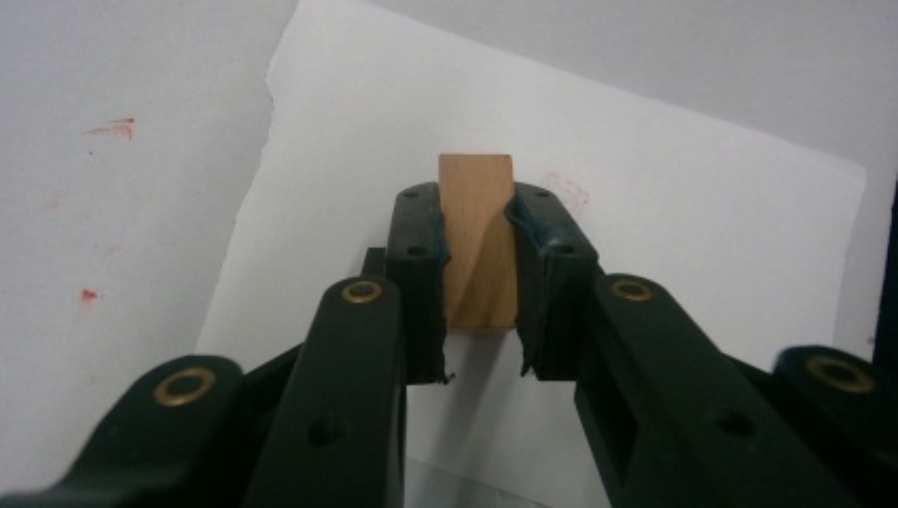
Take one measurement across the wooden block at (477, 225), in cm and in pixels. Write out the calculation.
Physical size ≈ 3.8 cm
Opposite edges: (475, 154), (480, 330)
Apparent size = √((480 - 475)² + (330 - 154)²) = 176 px
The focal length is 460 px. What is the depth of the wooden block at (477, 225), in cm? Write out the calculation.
Depth = focal length · physical size / apparent size = 460 · 3.8 / 176 = 9.9 cm
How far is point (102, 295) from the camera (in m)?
0.108
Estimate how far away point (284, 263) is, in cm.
11.1
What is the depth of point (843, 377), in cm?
6.2
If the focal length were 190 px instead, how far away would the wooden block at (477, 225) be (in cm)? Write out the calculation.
Depth = focal length · physical size / apparent size = 190 · 3.8 / 176 = 4.1 cm
